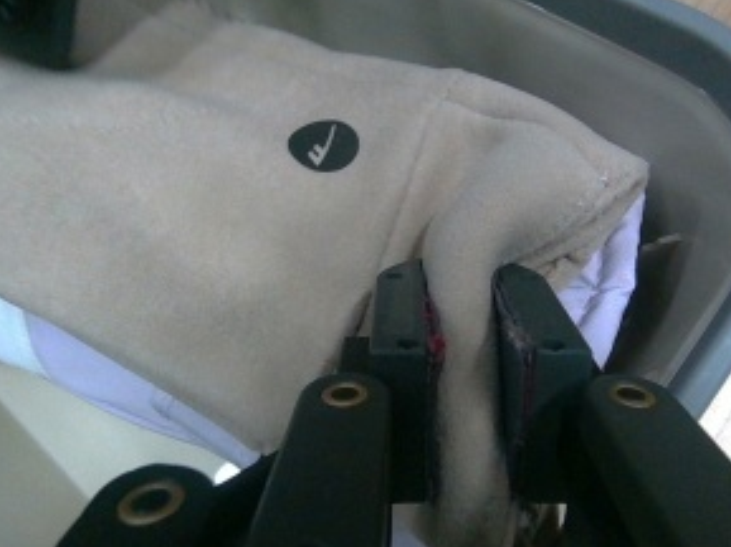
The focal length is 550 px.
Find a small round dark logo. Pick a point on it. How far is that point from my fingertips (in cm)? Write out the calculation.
Where the fingertips would meet: at (451, 328), depth: about 11.4 cm
Small round dark logo: at (325, 143), depth: about 12.8 cm
Forward = object depth - fingertip depth = 12.8 - 11.4 = 1.4 cm
Right of the fingertips: about -2.8 cm
Down from the fingertips: about -4.2 cm
Distance = sqrt(forward^2 + right^2 + down^2) = sqrt(1.4^2 + (-2.8)^2 + (-4.2)^2) = 5.2 cm
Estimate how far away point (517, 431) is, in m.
0.078
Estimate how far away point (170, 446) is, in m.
0.186
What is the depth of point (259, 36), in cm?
15.1
